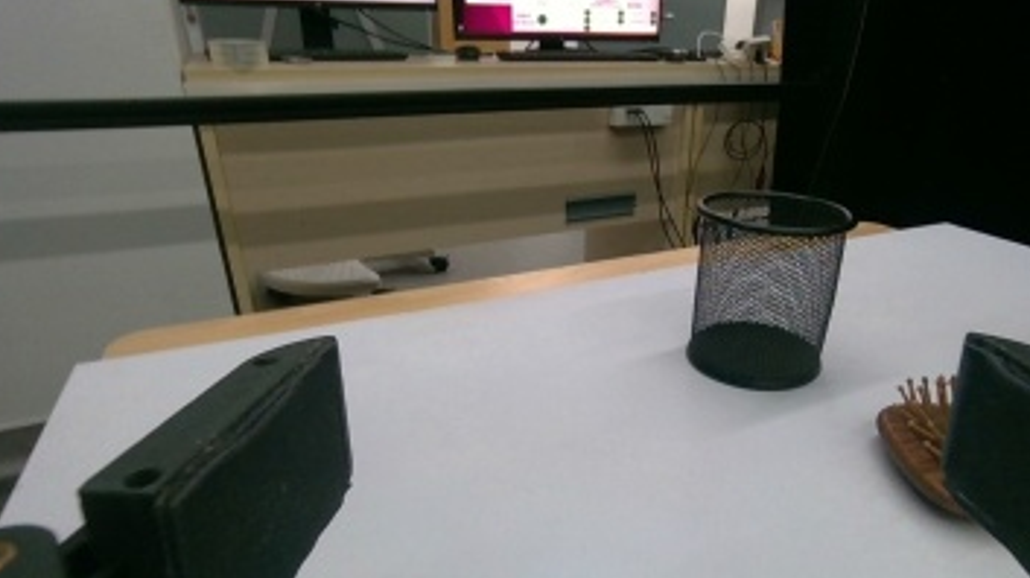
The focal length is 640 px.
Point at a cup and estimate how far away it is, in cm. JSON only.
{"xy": [763, 287], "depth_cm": 34.8}
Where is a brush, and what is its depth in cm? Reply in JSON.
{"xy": [923, 442], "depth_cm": 29.4}
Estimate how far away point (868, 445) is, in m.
0.323
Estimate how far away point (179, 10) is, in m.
1.313
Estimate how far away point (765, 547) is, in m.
0.257
